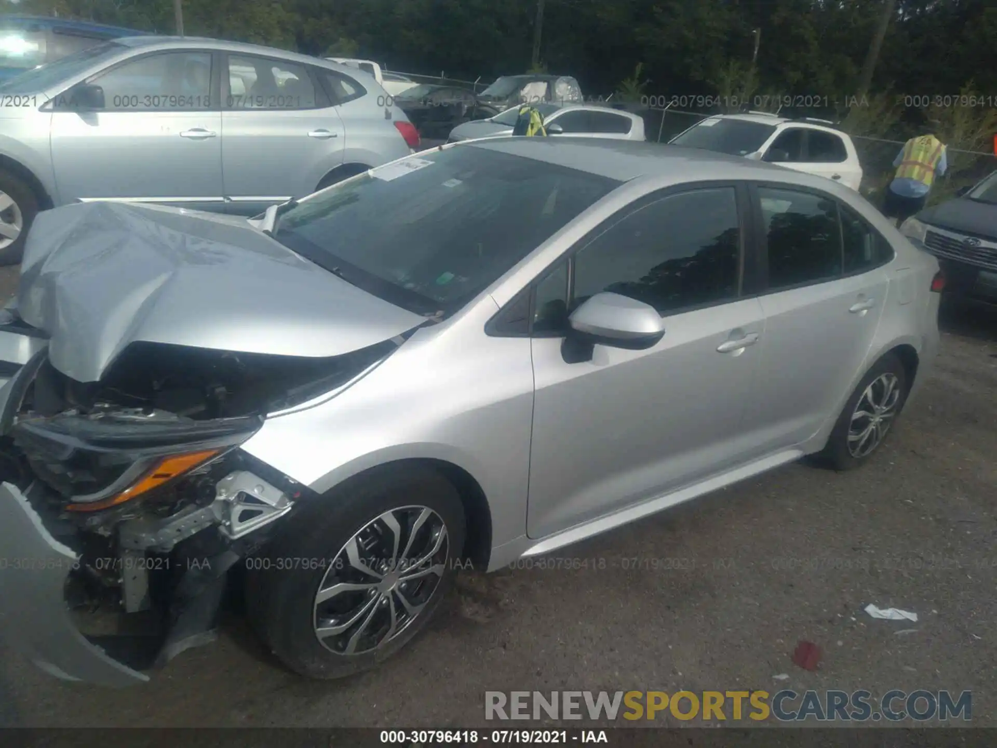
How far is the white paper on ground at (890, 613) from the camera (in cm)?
339.1
